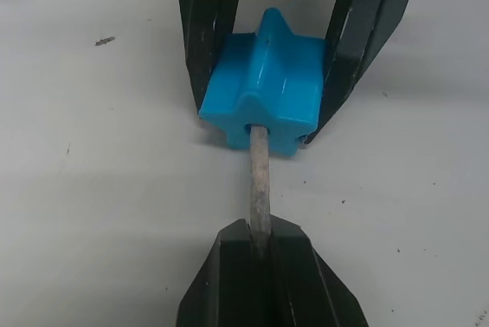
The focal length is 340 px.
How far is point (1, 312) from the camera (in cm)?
9.9
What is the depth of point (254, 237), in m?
0.086
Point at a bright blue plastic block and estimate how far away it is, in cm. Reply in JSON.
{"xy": [266, 82], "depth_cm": 8.6}
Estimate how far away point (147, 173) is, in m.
0.111
